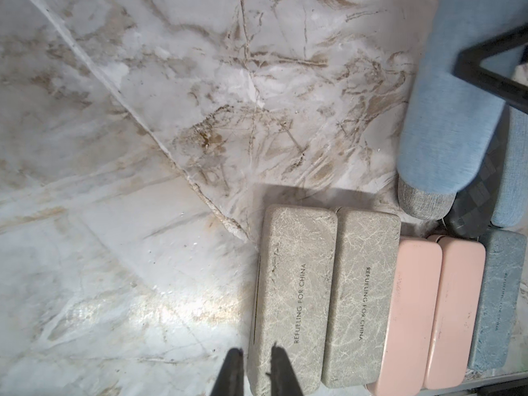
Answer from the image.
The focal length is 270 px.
Moving straight along its axis, the tool tip reaches the level of the stone-grey flat cases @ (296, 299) after 0.112 m.
Relative to the jaws, the side-to-side position of the stone-grey flat cases is 0.032 m right.
